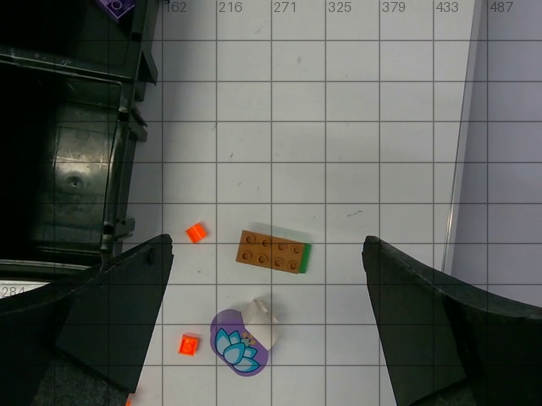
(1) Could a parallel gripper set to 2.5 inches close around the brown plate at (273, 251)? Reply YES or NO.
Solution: YES
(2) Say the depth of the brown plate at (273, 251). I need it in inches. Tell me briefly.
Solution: It's roughly 12.9 inches from the lens.
